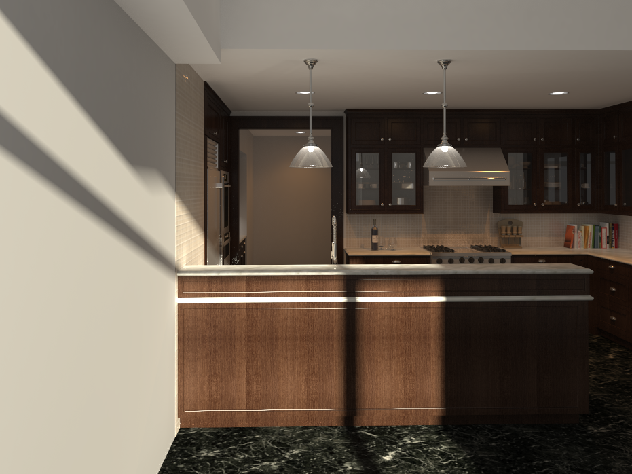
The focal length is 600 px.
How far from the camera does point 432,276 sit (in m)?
4.17

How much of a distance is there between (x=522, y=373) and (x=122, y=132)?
3.12 meters

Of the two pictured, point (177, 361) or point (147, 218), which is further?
point (177, 361)

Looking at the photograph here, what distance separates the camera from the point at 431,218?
747 cm

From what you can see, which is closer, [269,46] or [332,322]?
[269,46]

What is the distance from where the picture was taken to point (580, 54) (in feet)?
13.6

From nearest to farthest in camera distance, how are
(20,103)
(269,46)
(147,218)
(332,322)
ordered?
(20,103) → (147,218) → (269,46) → (332,322)

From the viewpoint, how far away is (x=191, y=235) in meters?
4.64

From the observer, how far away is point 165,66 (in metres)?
3.60

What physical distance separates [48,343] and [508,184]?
586cm

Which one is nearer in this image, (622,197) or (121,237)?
(121,237)

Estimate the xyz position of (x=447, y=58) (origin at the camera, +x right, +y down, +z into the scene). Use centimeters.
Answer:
(95, -129, 424)

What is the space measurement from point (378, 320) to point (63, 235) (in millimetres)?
2556

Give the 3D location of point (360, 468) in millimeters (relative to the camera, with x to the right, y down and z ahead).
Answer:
(264, 1359, 3692)

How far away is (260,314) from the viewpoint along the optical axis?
4157 millimetres

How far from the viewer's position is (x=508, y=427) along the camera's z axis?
4297mm

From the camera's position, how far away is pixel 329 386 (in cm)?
422

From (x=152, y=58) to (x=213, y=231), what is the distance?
9.05ft

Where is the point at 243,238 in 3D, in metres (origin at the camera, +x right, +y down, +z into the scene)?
(-1.07, 0.02, 8.83)

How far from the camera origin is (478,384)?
167 inches

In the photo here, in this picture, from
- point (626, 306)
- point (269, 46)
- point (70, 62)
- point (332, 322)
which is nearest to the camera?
point (70, 62)

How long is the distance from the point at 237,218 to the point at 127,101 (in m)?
4.60

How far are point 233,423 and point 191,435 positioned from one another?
305 mm
